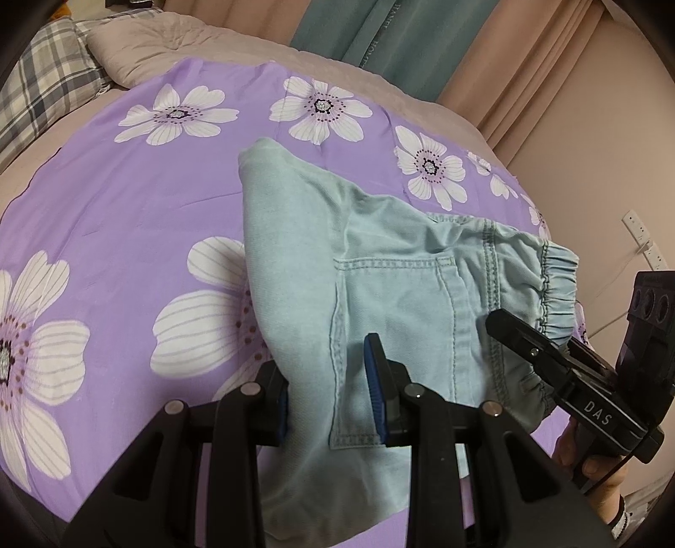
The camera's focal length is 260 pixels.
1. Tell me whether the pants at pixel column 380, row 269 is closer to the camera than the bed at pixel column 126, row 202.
yep
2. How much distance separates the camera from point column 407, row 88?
107.3 centimetres or so.
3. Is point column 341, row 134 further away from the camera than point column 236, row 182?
yep
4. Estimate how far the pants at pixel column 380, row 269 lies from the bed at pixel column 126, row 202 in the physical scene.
They're about 30.2 centimetres apart.
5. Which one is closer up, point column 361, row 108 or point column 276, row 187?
Point column 276, row 187 is closer to the camera.
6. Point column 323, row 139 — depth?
The depth is 47.4 centimetres.
